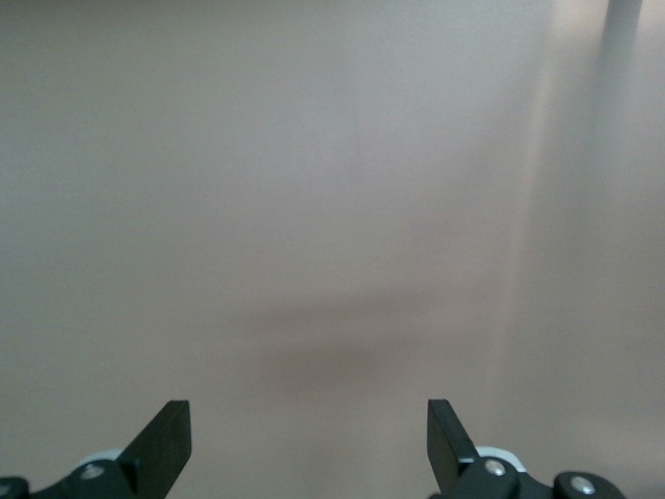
What distance separates pixel column 363, row 274 from the camera? Reply in plain English.
Around 609 mm.
Please verify whether the lens is less than 1000 mm from pixel column 133, row 305. (Y/N)
Y
Camera-to-pixel column 351, row 215 range? Reply in plain English.
Close to 598 mm.
Can you tell how far pixel column 482, row 83 is from the camera? Reply in plain English.
It's roughly 569 mm from the lens.
the depth at pixel column 630, row 110? Reply in plain English.
Close to 570 mm.
